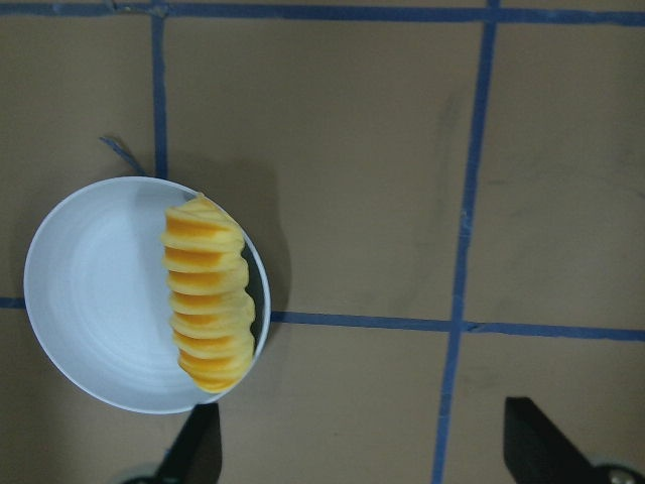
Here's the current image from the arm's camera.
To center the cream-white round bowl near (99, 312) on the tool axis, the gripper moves 21.1 cm left and 3.2 cm down.
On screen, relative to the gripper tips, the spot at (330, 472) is lower.
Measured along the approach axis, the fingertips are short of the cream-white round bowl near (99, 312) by 25.0 cm.
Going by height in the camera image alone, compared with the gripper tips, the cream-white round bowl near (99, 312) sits higher.
